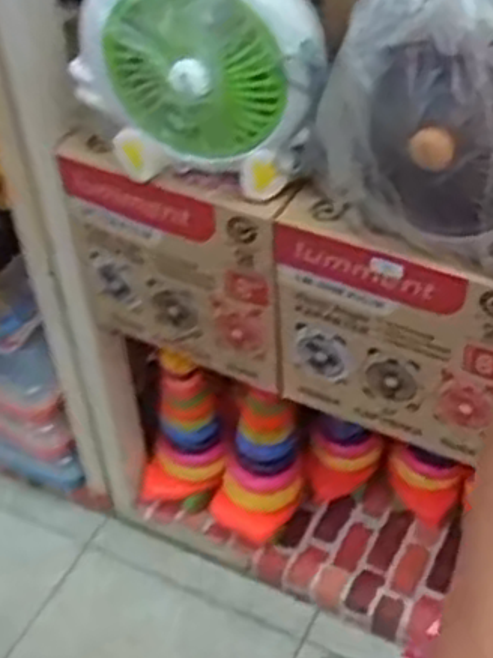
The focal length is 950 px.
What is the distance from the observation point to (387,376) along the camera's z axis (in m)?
1.058

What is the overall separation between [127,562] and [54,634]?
165 millimetres

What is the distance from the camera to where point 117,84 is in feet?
3.121

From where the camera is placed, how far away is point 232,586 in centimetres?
157.1

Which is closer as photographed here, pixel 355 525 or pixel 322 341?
pixel 322 341

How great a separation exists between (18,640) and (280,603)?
412mm

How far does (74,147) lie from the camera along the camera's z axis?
3.560ft

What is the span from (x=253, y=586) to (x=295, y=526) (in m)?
0.133

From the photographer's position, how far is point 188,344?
46.23 inches

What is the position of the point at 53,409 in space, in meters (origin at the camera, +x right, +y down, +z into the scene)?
(-0.295, 0.124, 1.501)

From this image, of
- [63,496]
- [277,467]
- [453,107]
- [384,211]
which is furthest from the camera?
[63,496]

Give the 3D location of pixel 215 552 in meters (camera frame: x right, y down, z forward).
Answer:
(-0.049, 0.366, 1.577)

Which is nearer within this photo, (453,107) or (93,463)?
(453,107)

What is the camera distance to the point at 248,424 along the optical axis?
1.456 m

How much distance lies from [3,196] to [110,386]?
11.69 inches

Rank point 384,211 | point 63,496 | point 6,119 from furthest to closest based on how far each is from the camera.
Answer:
point 63,496 > point 6,119 > point 384,211

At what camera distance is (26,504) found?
5.630 feet

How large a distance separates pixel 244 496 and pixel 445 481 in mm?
325

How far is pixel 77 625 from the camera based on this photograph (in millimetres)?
1547

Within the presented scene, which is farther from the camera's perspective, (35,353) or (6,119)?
(35,353)

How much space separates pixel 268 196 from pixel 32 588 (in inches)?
35.43

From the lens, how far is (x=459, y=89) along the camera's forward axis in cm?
78.6

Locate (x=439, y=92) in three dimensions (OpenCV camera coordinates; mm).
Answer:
(163, -200, 791)
